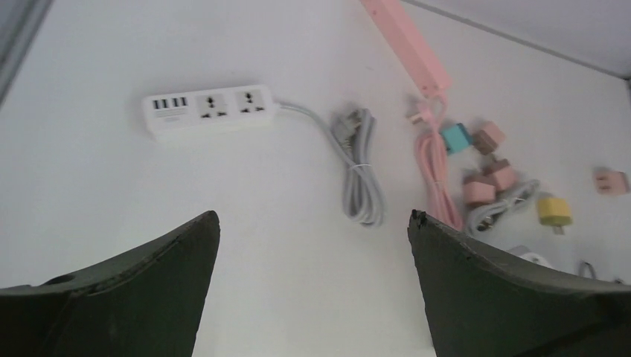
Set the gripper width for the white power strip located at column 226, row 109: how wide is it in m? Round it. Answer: 0.05 m.
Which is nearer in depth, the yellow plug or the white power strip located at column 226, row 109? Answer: The white power strip.
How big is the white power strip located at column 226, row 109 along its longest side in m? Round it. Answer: 0.16 m.
